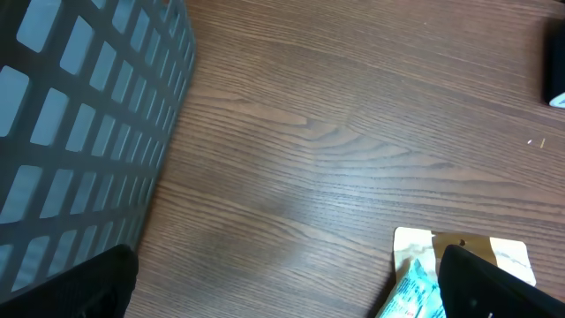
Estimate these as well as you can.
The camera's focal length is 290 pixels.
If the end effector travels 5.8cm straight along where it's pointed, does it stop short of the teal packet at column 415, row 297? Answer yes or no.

Yes

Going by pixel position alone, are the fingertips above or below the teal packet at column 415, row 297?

In the image, the fingertips are above the teal packet at column 415, row 297.

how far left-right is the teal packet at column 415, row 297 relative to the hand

Roughly 139mm to the right for the teal packet at column 415, row 297.

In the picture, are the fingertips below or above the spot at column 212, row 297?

In the picture, the fingertips are above the spot at column 212, row 297.

